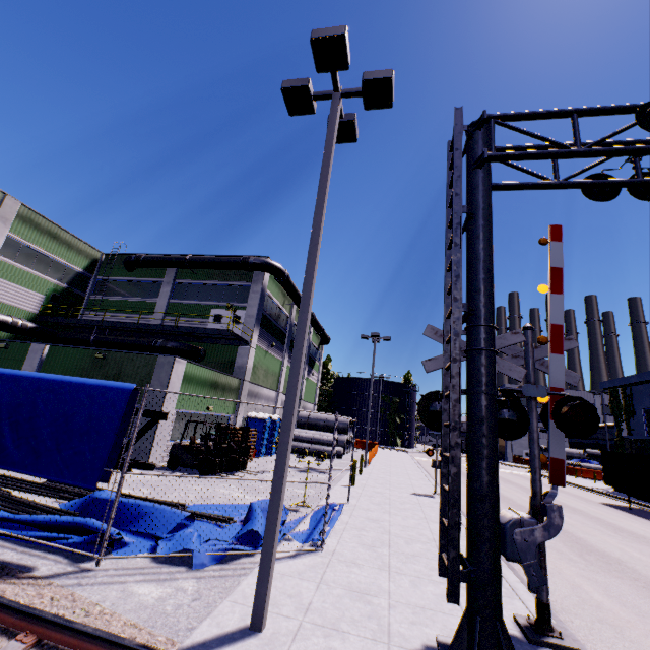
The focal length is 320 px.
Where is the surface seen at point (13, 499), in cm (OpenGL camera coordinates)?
(-741, -415, -773)

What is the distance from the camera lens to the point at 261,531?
6.96 meters

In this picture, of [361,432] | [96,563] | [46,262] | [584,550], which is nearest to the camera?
[96,563]

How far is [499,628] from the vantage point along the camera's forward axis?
4086 mm

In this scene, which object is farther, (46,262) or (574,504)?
(46,262)

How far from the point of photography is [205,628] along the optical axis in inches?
171

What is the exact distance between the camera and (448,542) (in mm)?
4273

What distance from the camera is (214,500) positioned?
430 inches

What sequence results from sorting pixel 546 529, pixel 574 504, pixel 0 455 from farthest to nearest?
pixel 574 504
pixel 0 455
pixel 546 529

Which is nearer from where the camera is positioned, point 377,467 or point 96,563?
point 96,563

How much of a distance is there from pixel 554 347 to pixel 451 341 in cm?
288

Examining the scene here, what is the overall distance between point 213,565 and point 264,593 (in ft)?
8.35

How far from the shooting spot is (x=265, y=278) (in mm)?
25984

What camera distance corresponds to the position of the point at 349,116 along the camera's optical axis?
772 cm

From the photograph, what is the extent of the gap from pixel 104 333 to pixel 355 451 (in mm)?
29334

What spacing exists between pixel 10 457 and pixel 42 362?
1404 cm

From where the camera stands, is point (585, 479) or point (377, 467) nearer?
point (377, 467)

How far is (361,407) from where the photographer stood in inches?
2470

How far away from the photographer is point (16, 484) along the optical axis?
957cm

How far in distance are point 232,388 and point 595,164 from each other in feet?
68.9

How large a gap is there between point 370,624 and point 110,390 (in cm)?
620

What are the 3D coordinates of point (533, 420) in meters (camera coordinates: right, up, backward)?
(3.87, -1.78, -6.03)

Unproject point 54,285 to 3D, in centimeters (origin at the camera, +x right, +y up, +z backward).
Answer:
(-2148, 310, -2580)
